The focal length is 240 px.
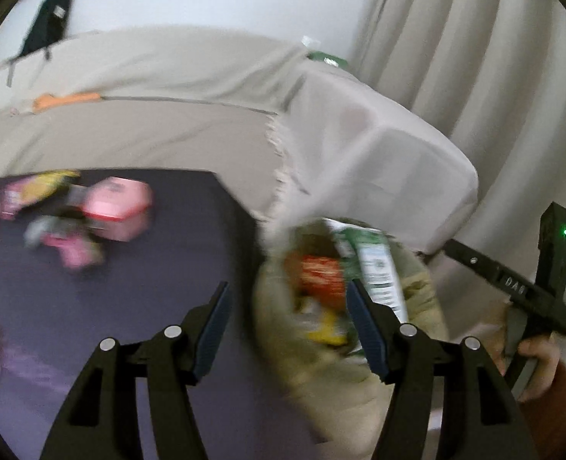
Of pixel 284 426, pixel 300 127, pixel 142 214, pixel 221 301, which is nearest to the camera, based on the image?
pixel 221 301

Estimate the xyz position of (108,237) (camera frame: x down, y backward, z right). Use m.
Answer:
(0.007, -0.182, -0.169)

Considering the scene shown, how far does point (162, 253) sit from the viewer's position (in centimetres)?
19.4

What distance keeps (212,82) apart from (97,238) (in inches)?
27.51

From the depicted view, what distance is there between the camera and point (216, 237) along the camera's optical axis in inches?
9.01

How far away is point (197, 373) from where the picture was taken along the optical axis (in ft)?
0.202

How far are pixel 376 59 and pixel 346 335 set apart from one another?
34.88 inches

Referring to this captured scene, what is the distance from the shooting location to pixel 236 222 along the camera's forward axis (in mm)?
297

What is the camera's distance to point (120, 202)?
0.178 meters

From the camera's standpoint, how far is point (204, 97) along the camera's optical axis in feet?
2.228

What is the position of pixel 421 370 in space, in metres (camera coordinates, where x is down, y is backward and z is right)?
(0.042, -0.052, 0.041)

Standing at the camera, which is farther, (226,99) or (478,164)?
(226,99)

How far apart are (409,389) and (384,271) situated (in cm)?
19.9

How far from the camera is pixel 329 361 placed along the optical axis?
16.2 cm

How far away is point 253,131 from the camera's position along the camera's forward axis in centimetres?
55.6

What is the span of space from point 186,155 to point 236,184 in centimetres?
12.2

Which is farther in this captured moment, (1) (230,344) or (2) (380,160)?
(2) (380,160)

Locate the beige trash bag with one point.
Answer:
[364, 370]
